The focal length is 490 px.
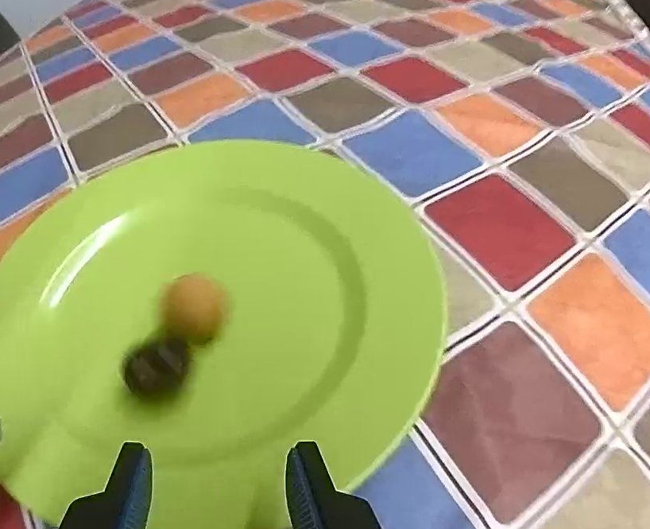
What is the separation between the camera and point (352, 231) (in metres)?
0.230

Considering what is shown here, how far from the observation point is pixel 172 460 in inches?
6.37

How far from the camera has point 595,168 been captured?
29.4cm

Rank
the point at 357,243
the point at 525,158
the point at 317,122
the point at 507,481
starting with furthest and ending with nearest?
the point at 317,122
the point at 525,158
the point at 357,243
the point at 507,481

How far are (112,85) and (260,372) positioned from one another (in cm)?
33.4

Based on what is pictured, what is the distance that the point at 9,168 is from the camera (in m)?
0.320

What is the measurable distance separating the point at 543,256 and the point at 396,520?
0.503 feet

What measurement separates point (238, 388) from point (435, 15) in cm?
46.3

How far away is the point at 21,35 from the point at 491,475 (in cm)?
143.9

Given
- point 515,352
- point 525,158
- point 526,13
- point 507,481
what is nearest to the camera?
point 507,481

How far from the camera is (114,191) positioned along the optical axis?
0.256 metres

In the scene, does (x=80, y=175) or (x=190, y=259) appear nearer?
(x=190, y=259)

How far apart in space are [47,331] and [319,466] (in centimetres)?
16.3

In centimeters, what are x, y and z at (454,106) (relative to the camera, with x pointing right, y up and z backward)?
(9.8, 11.4, -33.8)

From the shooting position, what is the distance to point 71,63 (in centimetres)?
45.7

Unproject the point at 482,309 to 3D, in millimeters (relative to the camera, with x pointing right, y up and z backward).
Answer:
(73, -19, -217)

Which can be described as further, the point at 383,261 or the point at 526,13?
the point at 526,13

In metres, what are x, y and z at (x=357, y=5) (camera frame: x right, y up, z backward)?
(0.050, 0.292, -0.501)

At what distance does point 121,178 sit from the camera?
260mm

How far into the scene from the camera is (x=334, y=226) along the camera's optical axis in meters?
0.235

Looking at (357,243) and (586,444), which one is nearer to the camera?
(586,444)

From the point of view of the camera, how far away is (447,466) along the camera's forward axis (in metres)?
0.168

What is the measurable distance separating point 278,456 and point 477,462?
0.250ft
